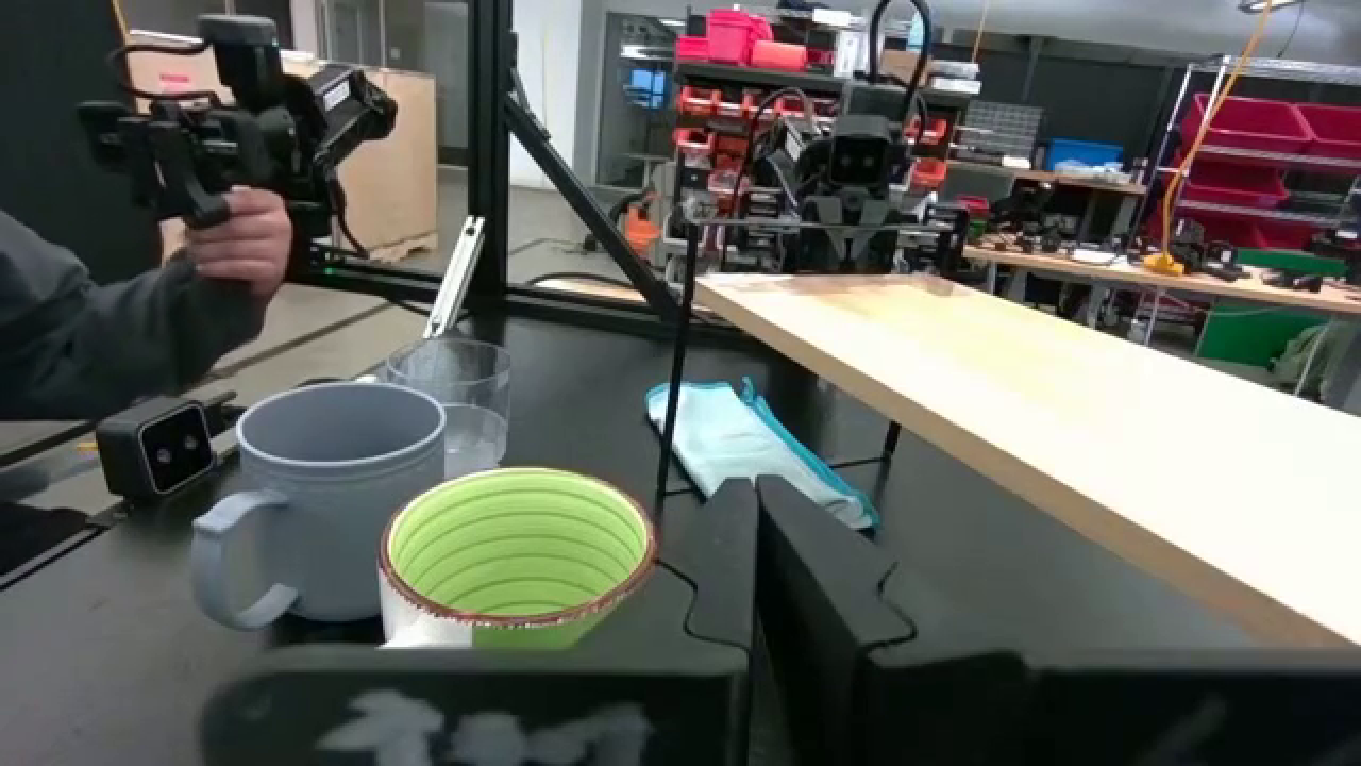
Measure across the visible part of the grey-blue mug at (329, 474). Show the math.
Real size ≈ 12.2 cm
Opposite edges: (263, 627), (369, 383)
Size in pixels = √((369 − 263)² + (627 − 383)²) = 266 px
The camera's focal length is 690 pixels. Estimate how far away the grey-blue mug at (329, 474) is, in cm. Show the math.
Distance from the camera = focal length × real size ÷ size in pixels = 690 × 12.2 ÷ 266 = 31.6 cm
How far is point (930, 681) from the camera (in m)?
0.05
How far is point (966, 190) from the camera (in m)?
2.84
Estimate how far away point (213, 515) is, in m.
0.26
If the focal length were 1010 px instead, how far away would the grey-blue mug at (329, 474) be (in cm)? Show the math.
Distance from the camera = focal length × real size ÷ size in pixels = 1010 × 12.2 ÷ 266 = 46.3 cm
